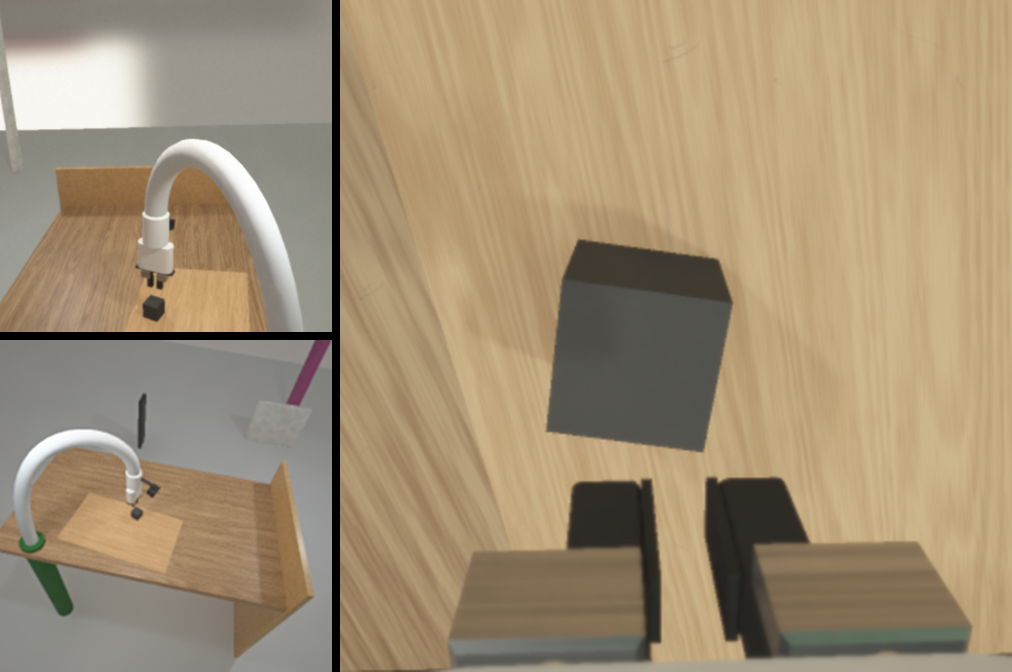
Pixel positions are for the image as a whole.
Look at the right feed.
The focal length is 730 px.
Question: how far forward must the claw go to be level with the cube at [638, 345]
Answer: Around 4.4 cm

